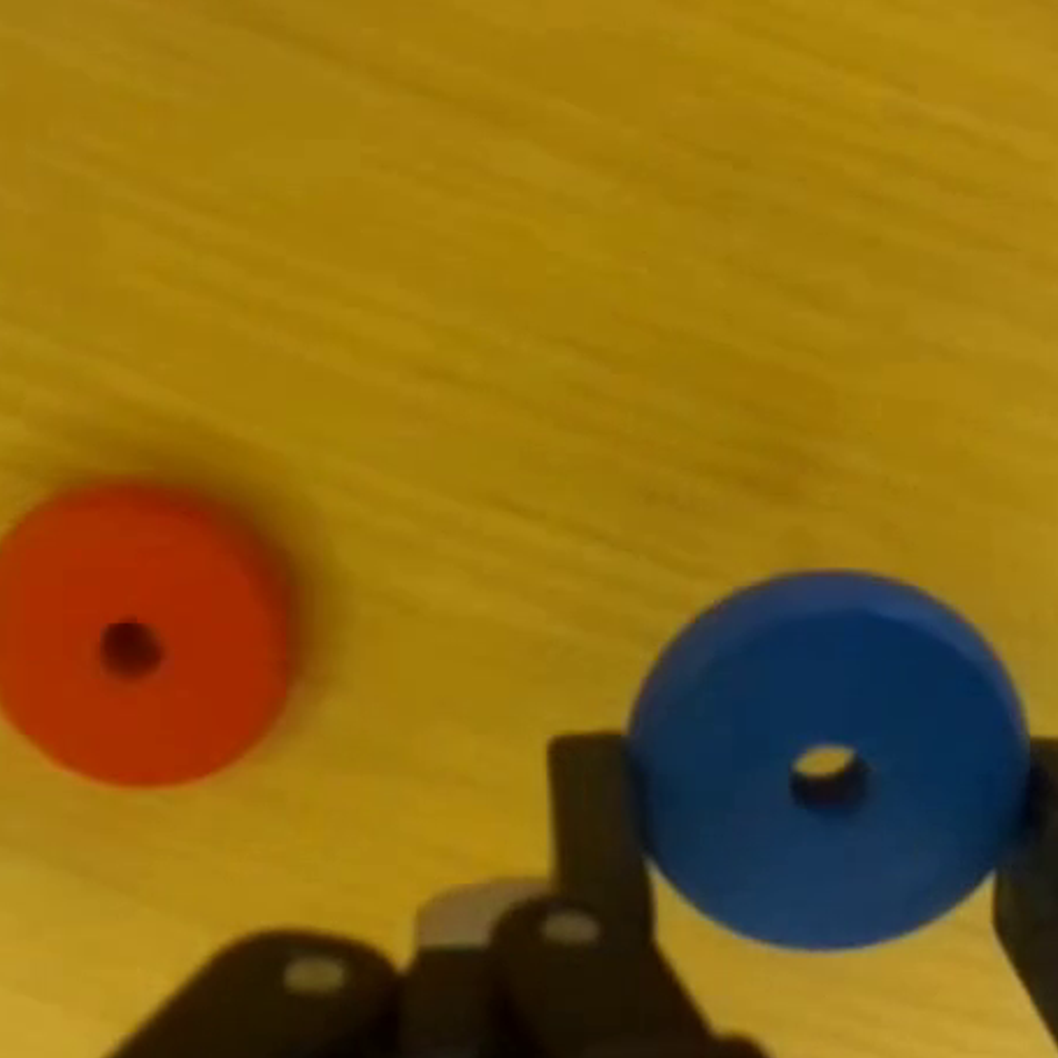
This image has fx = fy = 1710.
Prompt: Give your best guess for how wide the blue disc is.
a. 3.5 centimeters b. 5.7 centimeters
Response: a

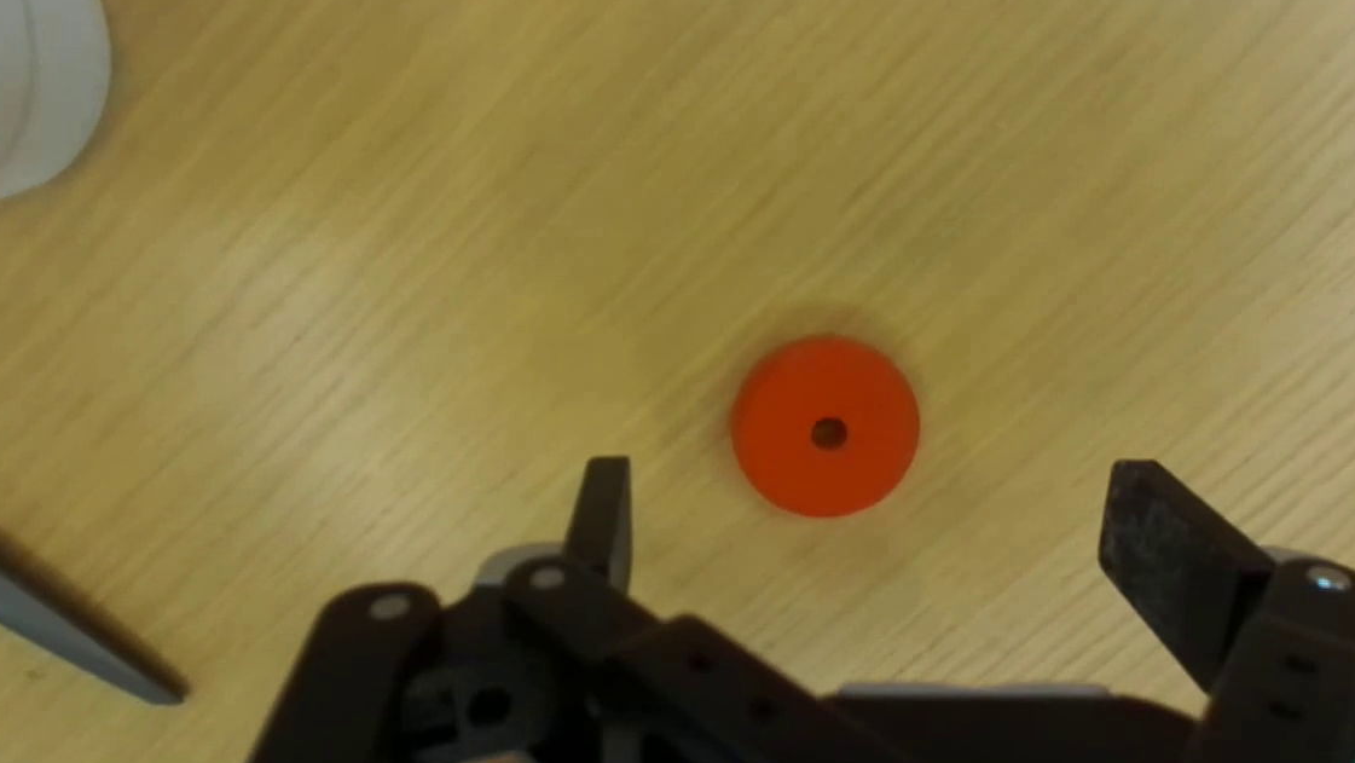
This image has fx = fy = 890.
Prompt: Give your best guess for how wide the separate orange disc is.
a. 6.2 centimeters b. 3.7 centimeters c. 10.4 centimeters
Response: b

